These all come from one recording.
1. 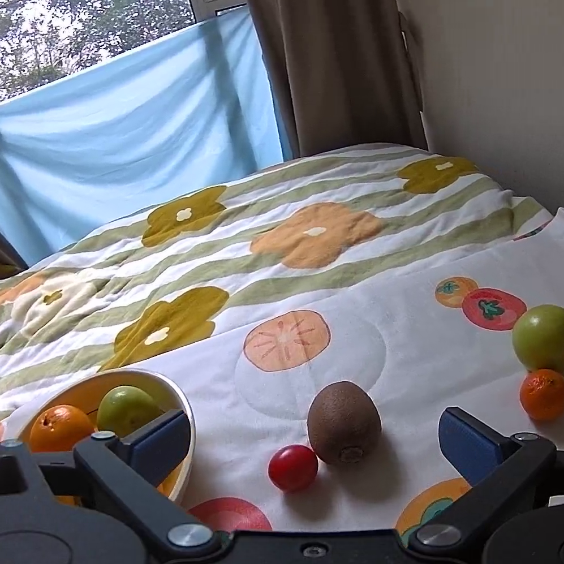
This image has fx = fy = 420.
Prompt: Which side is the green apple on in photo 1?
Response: Right.

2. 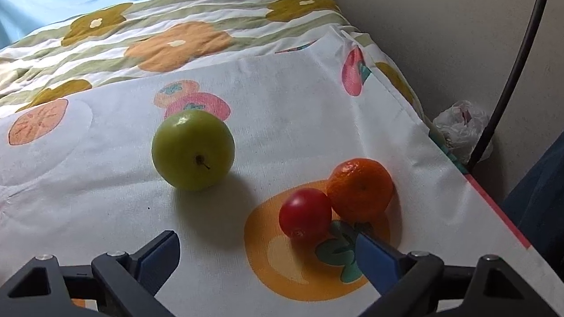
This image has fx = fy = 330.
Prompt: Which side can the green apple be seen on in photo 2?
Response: Left.

